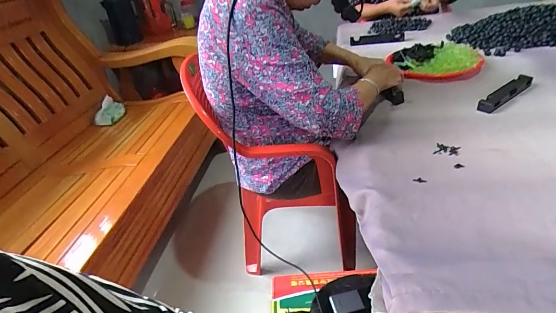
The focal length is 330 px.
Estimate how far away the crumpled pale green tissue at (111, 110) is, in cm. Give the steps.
Endpoints: (111, 97), (96, 125)
Real size ≈ 15.7 cm
Apparent size = √((111 − 96)² + (125 − 97)²) = 32 px
Distance = focal length × real size ÷ apparent size = 330 × 15.7 ÷ 32 = 161.9 cm
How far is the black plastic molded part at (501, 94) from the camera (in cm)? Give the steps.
Endpoints: (478, 111), (532, 77)
Real size ≈ 14.8 cm
Apparent size = √((532 − 478)² + (111 − 77)²) = 64 px
Distance = focal length × real size ÷ apparent size = 330 × 14.8 ÷ 64 = 76.3 cm
